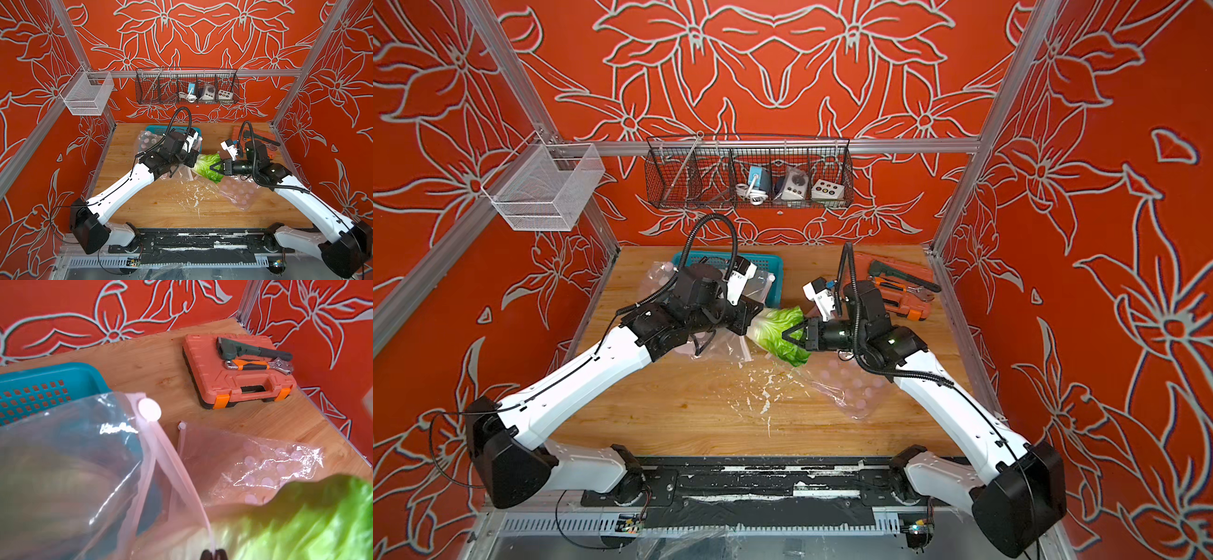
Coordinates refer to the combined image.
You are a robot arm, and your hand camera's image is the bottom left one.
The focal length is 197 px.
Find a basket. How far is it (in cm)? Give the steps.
Position in the image: (6, 381)
Opposite edges: (12, 372), (21, 419)
Size in pixels = √((21 − 12)² + (419 − 372)²) = 48 px
True size ≈ 6.7 cm
Depth = focal length × true size ÷ size in pixels = 197 × 6.7 ÷ 48 = 27.5 cm
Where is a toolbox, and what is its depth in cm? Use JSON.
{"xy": [237, 377], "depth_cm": 46.4}
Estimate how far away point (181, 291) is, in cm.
51.5
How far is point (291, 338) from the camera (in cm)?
64.4
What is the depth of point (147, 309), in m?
0.492
